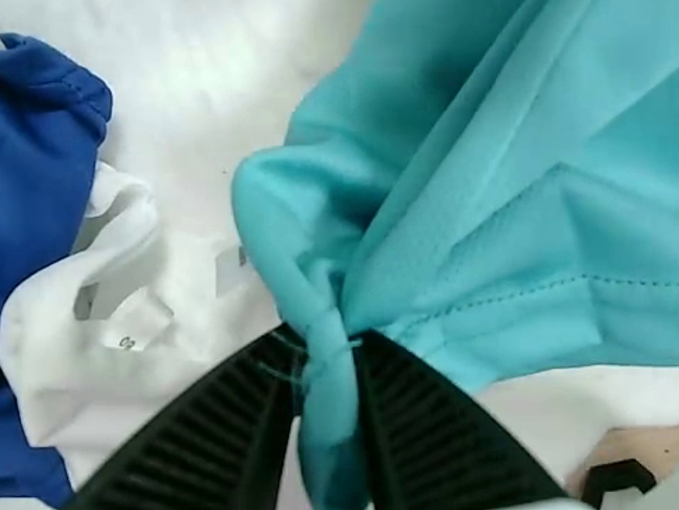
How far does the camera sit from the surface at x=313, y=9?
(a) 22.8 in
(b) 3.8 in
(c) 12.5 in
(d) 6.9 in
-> (d)
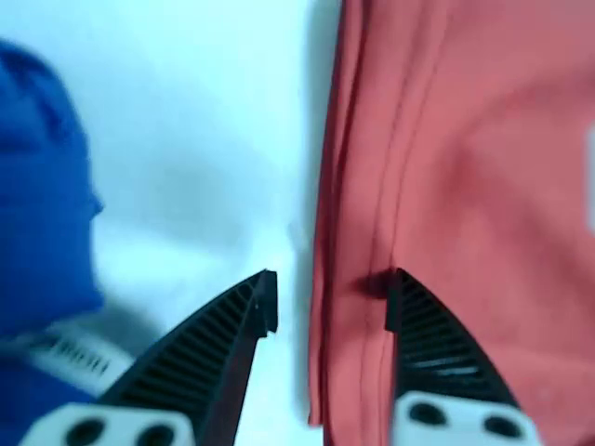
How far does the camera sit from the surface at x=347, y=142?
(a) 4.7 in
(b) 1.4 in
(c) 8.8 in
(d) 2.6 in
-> (a)
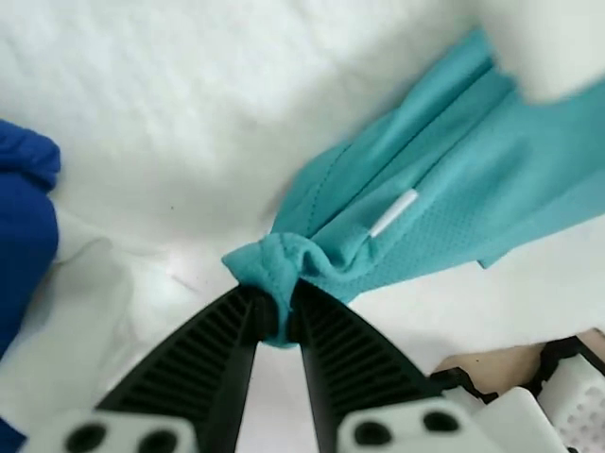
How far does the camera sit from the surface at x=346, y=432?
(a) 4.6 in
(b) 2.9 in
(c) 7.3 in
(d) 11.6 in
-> (b)
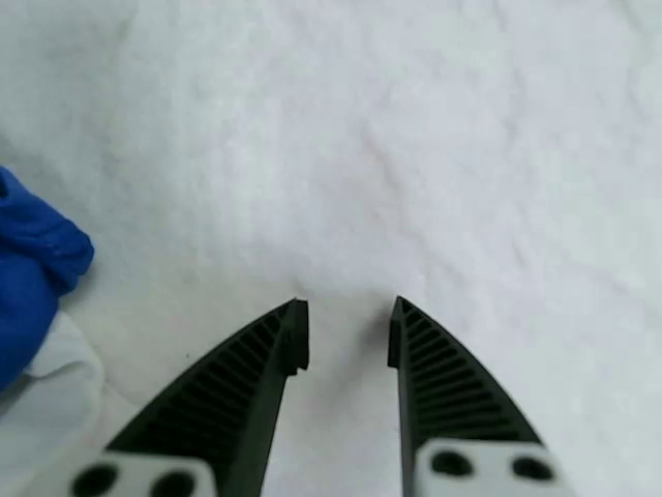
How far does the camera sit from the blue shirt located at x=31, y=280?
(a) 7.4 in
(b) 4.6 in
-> (b)
